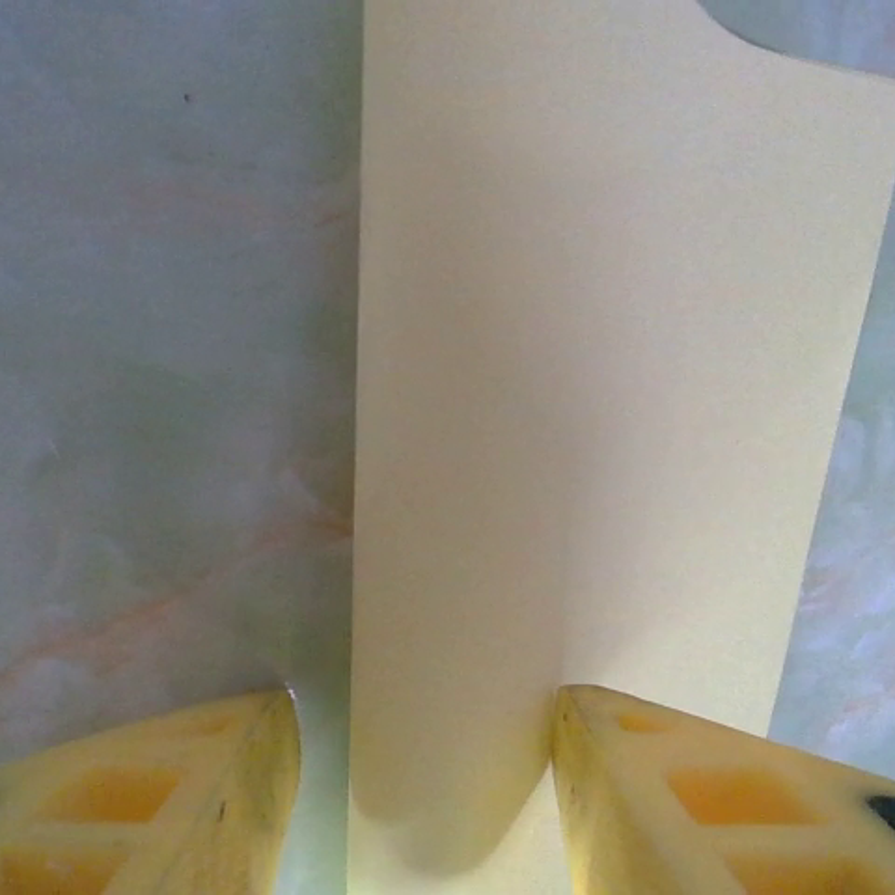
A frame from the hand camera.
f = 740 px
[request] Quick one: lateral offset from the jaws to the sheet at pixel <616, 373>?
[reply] It's 2.7 centimetres to the right.
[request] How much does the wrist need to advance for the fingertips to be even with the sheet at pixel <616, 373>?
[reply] The sheet at pixel <616, 373>: 2.4 centimetres.
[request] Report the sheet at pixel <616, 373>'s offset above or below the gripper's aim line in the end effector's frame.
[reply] It's 3.2 centimetres up.
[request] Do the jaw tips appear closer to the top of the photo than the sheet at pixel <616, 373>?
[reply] No.
